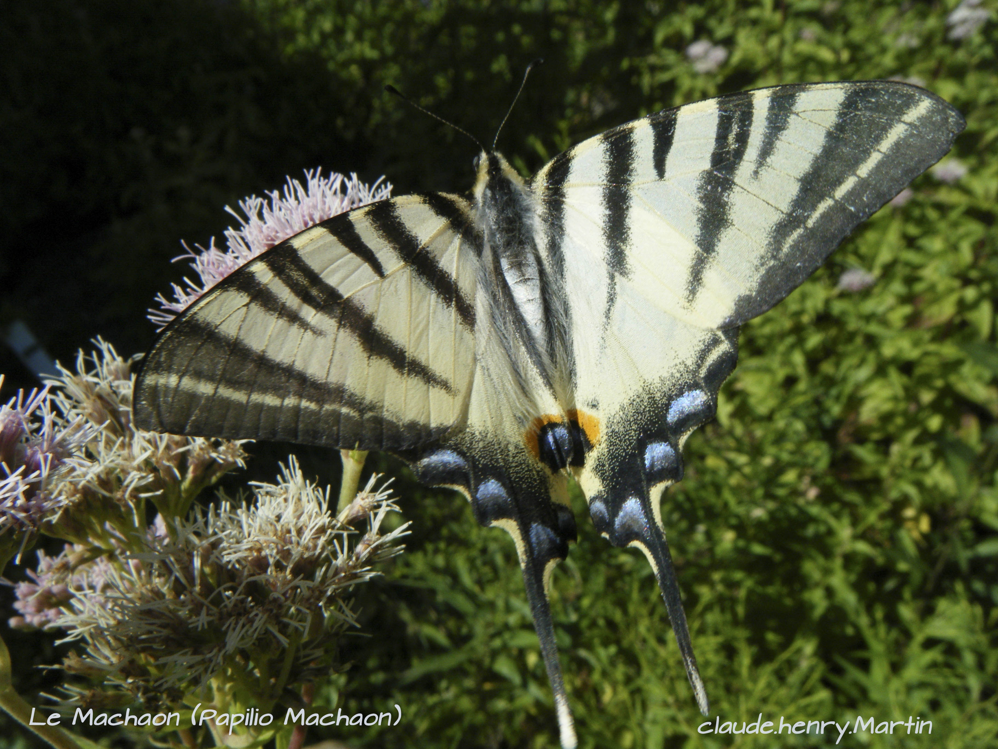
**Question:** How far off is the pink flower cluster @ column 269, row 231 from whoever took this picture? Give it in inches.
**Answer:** ~2.9 inches

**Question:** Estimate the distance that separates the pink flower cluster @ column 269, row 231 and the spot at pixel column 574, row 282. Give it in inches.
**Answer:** ~1.1 inches

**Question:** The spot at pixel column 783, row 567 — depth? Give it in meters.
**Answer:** ~0.104 meters

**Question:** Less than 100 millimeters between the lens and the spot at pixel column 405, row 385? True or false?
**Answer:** true

